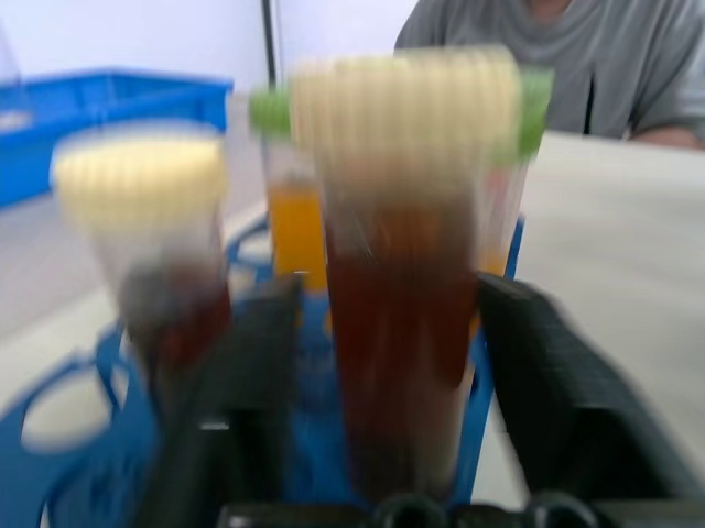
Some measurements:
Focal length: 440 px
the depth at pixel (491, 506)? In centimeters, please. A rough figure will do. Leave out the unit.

6

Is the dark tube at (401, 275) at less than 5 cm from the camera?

No.

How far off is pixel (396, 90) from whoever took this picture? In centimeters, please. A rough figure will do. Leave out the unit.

6

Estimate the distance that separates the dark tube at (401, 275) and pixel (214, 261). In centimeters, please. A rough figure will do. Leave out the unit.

5

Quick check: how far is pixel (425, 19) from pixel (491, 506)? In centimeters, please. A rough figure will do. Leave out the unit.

88

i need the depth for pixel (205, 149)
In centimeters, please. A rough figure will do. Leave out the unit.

10

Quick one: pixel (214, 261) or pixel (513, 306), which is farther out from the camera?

pixel (214, 261)

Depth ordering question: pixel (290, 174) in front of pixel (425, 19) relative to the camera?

Yes.

